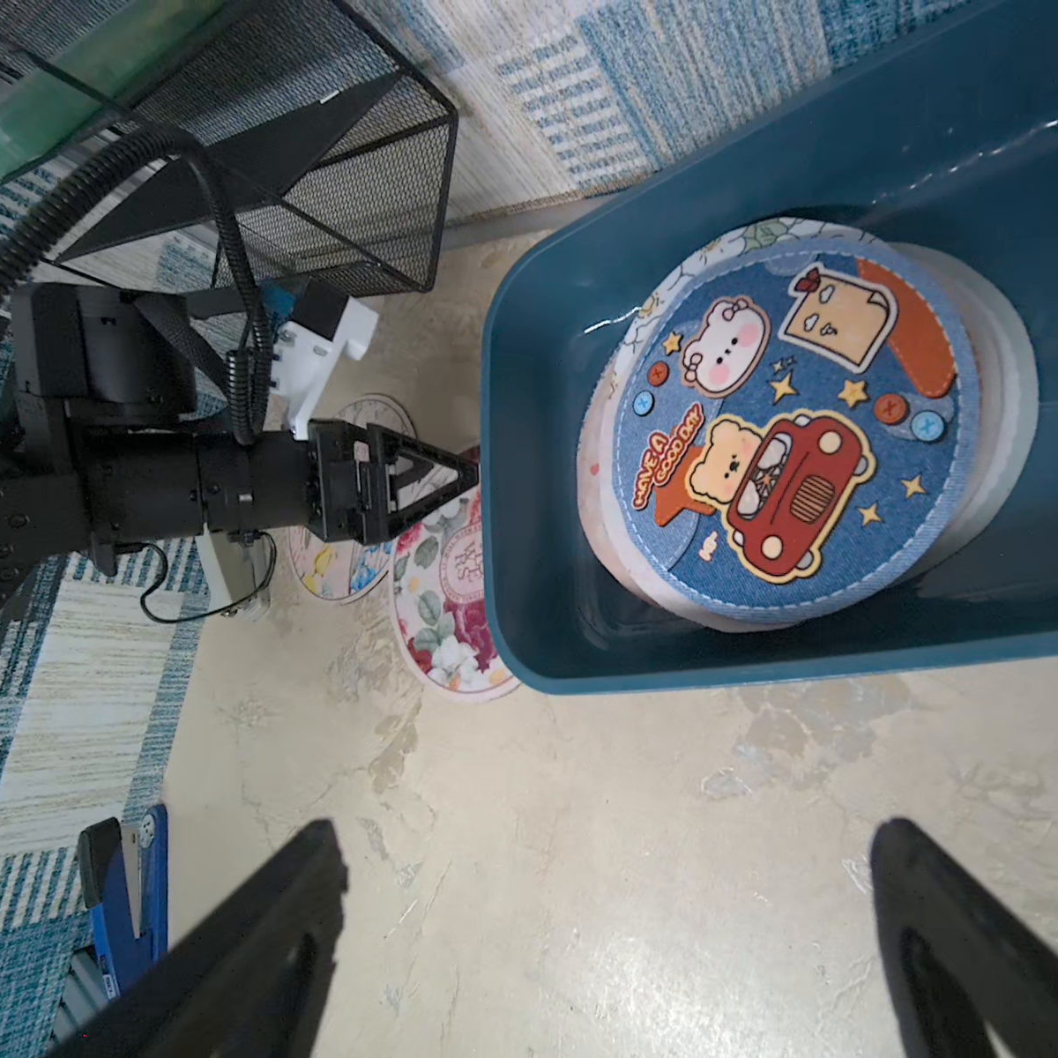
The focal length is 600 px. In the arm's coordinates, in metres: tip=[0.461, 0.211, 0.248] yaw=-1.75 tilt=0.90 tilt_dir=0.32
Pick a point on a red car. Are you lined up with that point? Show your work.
Red car: at (789, 430)
Going straight down, the gripper lands at: (856, 769)
Error right in the image ≈ -0.008 m
Error up in the image ≈ 0.148 m
Image right, in the arm's axes = (cos(yaw), sin(yaw)) = (cos(-1.75), sin(-1.75)) = (-0.178, -0.984)
Image up, in the arm's axes = (-sin(yaw), cos(yaw)) = (0.984, -0.178)
Move = error right × image right + error up × image up = -0.008 × (-0.178, -0.984) + 0.148 × (0.984, -0.178) = (0.147, -0.018) m
Goal = tip + move = (0.461, 0.211) + (0.147, -0.018) = (0.608, 0.193) m
Distance to move = √(0.147² + (-0.018)²) = 0.148 m
Lined up (within 0.02 m)? 0.148 ≥ 0.02, so no
